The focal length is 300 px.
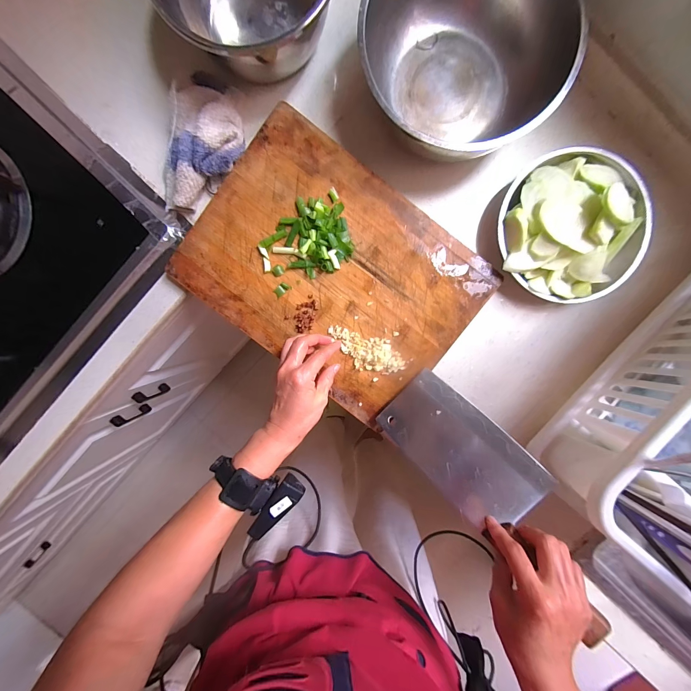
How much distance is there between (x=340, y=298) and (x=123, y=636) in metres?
0.381

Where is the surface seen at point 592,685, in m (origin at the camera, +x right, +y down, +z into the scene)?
(1.113, 1.533, 1.348)

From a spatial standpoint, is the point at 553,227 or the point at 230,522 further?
the point at 553,227

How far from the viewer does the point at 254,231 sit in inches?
15.87

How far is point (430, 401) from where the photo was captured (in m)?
0.390

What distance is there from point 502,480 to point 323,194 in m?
0.417

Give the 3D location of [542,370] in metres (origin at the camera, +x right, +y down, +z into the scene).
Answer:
(0.283, 0.036, 0.431)

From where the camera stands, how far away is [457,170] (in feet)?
1.377

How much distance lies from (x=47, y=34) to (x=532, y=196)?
0.672 meters

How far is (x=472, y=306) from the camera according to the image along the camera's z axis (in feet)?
1.337

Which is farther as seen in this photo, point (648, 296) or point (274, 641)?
point (648, 296)

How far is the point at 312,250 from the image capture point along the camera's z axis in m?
0.391

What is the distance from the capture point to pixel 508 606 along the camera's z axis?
0.283 metres

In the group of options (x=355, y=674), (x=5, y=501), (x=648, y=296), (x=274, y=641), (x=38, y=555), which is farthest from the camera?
(x=38, y=555)

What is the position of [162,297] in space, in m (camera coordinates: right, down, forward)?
(-0.266, -0.069, 0.433)

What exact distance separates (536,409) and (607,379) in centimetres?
9.2

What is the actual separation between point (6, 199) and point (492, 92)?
0.668 metres

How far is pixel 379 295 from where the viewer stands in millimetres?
407

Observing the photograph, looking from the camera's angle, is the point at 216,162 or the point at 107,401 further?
the point at 107,401

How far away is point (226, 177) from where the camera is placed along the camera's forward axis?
39.8 cm

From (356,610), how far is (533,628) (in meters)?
0.171

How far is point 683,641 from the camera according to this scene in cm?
47.6

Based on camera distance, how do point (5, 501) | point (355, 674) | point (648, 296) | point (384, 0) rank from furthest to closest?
point (5, 501), point (648, 296), point (384, 0), point (355, 674)
